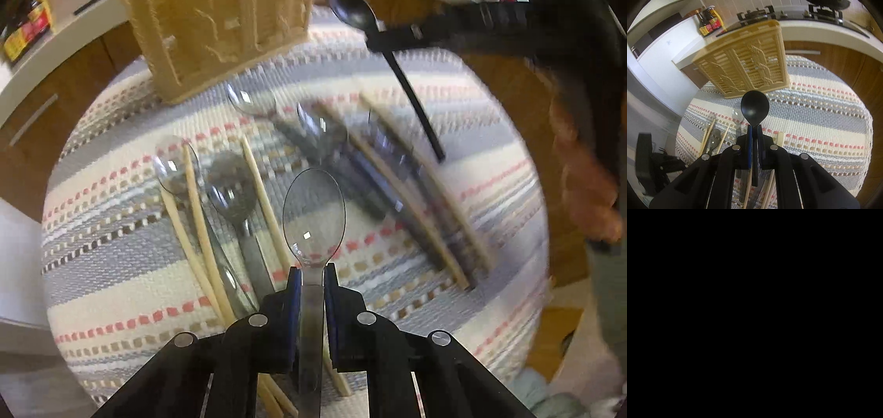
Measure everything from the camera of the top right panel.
**Camera distance of the black spoon at pixel <755, 108> (meters)? A rough figure will do.**
0.12 m

**In this photo, does the woven basket at pixel <748, 64> lie less than 0.3 m from the point the shot was taken from? Reply YES or NO.**
YES

**Give me the depth of pixel <681, 83>. (in meters) A rough figure will do.**
0.53 m

**I want the one farther from the camera, pixel <822, 88> or pixel <824, 165>.**
pixel <822, 88>

**Determine whether pixel <800, 72> or pixel <693, 101> is closer to the camera.**
pixel <800, 72>

**Tell me which of pixel <726, 43> and pixel <765, 73> sits nearer to the lens.**
pixel <726, 43>

